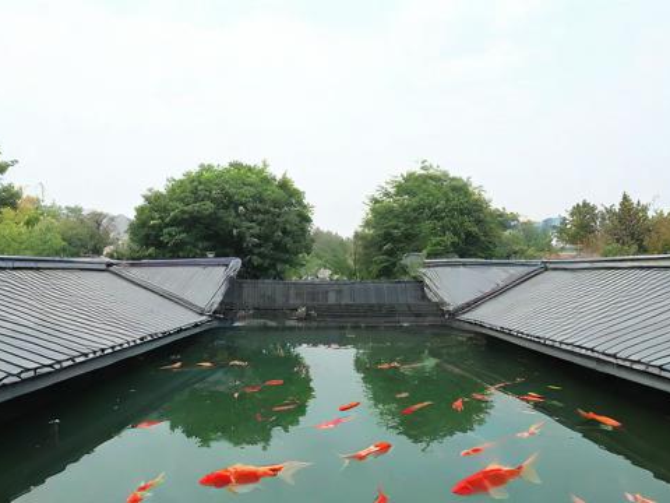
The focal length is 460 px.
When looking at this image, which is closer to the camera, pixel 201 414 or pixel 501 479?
pixel 501 479

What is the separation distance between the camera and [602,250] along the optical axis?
70.6ft

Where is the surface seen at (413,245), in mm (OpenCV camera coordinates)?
(3057, -244, 17940)

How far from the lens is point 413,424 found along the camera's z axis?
4.45 metres

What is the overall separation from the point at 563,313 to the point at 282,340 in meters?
5.29

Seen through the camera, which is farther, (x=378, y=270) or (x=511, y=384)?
(x=378, y=270)

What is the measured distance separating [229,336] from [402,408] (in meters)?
5.49

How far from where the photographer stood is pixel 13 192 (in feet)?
68.5

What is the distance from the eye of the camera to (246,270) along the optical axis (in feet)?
55.3

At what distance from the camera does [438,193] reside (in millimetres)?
18535

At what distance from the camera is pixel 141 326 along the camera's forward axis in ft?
18.0

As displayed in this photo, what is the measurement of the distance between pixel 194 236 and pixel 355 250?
722cm

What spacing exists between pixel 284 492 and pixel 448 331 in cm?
740

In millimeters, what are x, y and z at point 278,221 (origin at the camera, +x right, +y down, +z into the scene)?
(-2081, -1103, 16892)

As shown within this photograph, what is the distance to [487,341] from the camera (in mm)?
8521

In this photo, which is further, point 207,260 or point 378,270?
point 378,270

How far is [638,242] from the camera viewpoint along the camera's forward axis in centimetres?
2160

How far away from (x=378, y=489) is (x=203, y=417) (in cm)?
228

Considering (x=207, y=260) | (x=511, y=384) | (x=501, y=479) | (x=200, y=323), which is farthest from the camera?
(x=207, y=260)

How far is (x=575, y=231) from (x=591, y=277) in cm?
2317

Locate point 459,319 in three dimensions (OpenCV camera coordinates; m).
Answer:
(2.13, 1.16, 7.92)

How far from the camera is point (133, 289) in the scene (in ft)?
26.0

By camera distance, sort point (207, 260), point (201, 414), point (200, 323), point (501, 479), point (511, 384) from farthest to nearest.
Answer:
1. point (207, 260)
2. point (200, 323)
3. point (511, 384)
4. point (201, 414)
5. point (501, 479)
